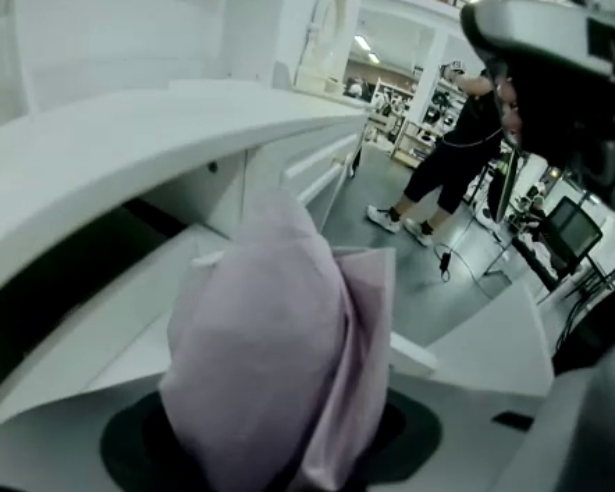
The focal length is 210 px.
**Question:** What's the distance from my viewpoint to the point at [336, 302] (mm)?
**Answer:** roughly 77 millimetres

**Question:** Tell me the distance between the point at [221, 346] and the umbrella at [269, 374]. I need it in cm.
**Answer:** roughly 2.0 centimetres

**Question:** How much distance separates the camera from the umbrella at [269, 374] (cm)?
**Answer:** roughly 6.7 centimetres

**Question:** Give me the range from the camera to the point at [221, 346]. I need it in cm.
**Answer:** roughly 6.4 centimetres

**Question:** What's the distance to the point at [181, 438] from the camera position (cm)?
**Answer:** roughly 5.6 centimetres

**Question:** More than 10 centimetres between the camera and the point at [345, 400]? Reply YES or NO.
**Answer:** NO

